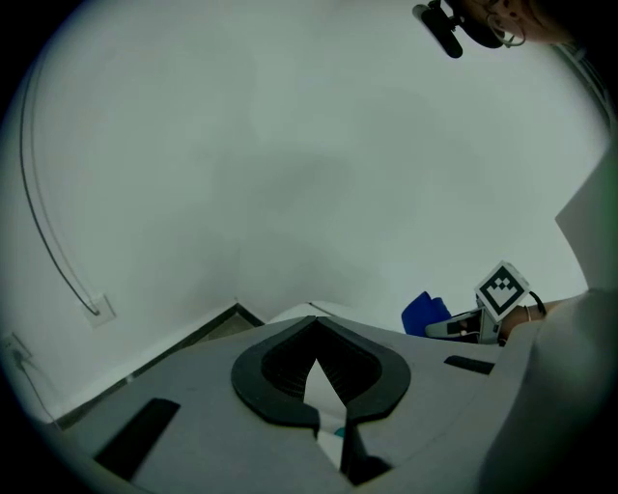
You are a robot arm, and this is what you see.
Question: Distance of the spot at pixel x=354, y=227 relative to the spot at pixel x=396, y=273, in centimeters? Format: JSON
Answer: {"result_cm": 21.5}

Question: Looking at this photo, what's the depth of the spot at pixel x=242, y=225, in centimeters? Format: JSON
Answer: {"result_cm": 63.4}

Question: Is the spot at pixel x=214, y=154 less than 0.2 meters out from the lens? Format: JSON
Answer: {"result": false}

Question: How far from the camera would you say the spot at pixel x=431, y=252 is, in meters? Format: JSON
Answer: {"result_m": 0.402}

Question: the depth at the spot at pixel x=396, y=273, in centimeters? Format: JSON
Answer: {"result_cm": 45.4}

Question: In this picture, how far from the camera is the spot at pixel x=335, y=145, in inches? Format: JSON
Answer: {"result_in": 17.0}

